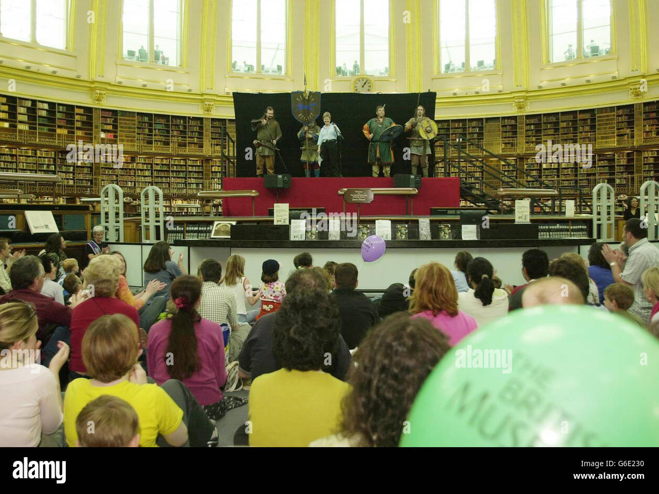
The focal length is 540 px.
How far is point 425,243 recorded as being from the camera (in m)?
6.33

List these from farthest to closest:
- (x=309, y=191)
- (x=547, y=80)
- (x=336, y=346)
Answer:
(x=547, y=80) → (x=309, y=191) → (x=336, y=346)

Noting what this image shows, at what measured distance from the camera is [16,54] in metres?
12.5

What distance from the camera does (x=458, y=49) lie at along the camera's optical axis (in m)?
15.1

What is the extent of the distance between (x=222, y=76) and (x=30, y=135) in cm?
523

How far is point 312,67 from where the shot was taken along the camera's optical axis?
15366 mm

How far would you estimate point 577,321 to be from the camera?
78 centimetres

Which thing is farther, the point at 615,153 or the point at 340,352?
the point at 615,153

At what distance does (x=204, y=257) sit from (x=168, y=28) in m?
10.4

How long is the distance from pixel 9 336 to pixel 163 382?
80cm

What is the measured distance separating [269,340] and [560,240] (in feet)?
17.5

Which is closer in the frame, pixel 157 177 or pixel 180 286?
pixel 180 286

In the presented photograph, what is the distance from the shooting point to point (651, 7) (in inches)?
512

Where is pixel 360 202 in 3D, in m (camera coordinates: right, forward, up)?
(0.40, 7.09, 0.58)

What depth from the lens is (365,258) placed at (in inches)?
231

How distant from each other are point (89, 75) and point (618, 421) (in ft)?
50.0

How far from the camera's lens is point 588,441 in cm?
74

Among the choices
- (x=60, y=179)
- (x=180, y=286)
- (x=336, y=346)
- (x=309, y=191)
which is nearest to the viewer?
(x=336, y=346)

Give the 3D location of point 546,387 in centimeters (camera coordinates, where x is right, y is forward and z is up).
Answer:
(30, 75, -19)

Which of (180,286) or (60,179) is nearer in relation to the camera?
(180,286)

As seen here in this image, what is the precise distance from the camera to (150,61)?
14.6m

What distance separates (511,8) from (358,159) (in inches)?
284

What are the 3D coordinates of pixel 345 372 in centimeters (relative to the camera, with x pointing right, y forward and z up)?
(7, 221, -51)
